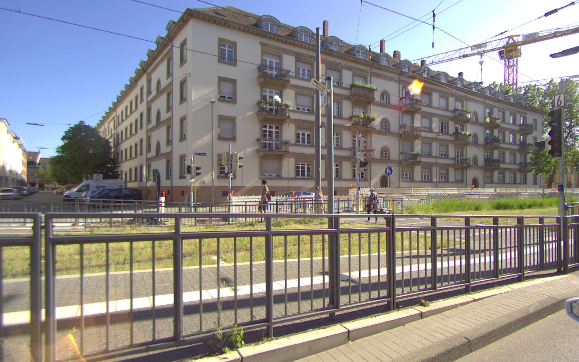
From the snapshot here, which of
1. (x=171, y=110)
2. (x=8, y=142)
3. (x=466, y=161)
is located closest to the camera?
(x=171, y=110)

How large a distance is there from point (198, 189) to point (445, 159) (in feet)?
110

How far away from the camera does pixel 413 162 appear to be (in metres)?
37.2

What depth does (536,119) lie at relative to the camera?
54.6 meters

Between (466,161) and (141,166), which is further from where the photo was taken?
(466,161)

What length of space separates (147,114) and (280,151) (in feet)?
58.8

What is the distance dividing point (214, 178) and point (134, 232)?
15.8 m

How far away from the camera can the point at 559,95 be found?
8782 millimetres

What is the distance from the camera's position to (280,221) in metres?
12.1

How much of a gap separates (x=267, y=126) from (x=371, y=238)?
68.6ft

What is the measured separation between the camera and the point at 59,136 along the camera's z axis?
46905mm

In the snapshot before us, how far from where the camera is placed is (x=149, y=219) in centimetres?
1204

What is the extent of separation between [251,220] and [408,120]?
31647 mm

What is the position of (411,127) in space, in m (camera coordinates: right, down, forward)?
(15.02, -6.71, 37.36)

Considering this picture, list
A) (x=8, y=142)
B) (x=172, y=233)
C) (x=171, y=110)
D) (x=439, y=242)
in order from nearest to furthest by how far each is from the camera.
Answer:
1. (x=439, y=242)
2. (x=172, y=233)
3. (x=171, y=110)
4. (x=8, y=142)

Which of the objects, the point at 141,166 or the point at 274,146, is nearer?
the point at 274,146

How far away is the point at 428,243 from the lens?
7516mm

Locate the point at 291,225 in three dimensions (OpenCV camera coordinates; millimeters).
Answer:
(-24, 1543, 11305)

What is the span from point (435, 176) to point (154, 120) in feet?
116

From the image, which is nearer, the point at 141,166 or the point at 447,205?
the point at 447,205

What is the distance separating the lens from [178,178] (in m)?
26.1

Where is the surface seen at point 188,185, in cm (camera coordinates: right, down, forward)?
(-841, 18, 2415)

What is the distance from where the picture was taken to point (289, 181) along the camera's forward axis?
1125 inches
